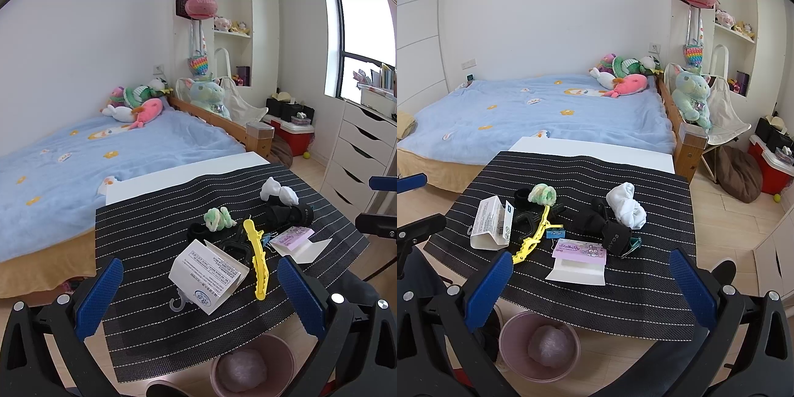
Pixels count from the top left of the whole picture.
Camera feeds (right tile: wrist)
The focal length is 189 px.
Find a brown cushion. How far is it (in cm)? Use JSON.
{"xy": [738, 174], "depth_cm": 96.9}
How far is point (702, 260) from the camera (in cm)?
70.5
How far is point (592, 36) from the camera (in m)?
1.059
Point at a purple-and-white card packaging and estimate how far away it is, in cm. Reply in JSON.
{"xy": [579, 260], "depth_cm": 21.1}
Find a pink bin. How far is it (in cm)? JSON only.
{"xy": [540, 345], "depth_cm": 45.0}
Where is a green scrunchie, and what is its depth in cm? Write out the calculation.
Position in the image: (542, 194)
Opposite edges: (540, 204), (546, 184)
Apparent size = sqrt((546 - 540)**2 + (204 - 184)**2) = 21 px
Physical size ~ 3.3 cm
Depth = focal length * physical size / apparent size = 189 * 3.3 / 21 = 29.7 cm
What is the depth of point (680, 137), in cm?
40.6
